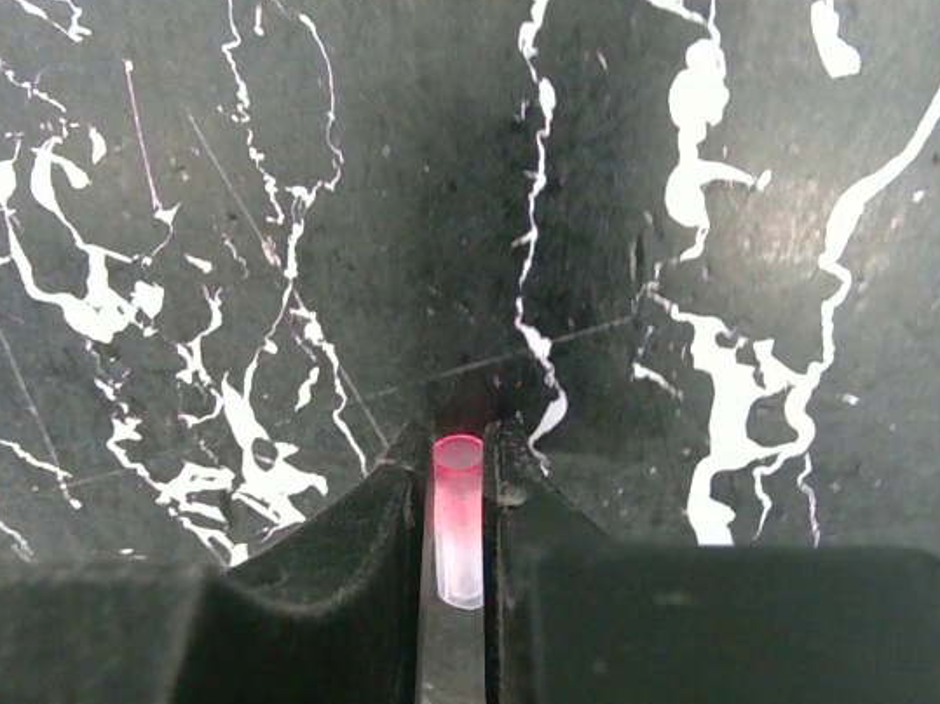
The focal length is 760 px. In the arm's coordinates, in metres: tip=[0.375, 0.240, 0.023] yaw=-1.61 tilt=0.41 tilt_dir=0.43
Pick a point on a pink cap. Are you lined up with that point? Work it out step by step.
Pink cap: pixel (459, 448)
Going straight down, the gripper lands at: (465, 422)
Gap right in the picture ≈ -0.001 m
Gap up in the picture ≈ -0.005 m
Picture right, in the arm's axes = (cos(yaw), sin(yaw)) = (cos(-1.61), sin(-1.61)) = (-0.039, -0.999)
Picture up, in the arm's axes = (-sin(yaw), cos(yaw)) = (0.999, -0.039)
Move = gap right × picture right + gap up × picture up = -0.001 × (-0.039, -0.999) + (-0.005) × (0.999, -0.039) = (-0.005, 0.001) m
New position = tip + move = (0.375, 0.240) + (-0.005, 0.001) = (0.370, 0.241) m
Distance to move = √((-0.005)² + 0.001²) = 0.005 m
Lined up (within 0.02 m)? 0.005 < 0.02, so yes
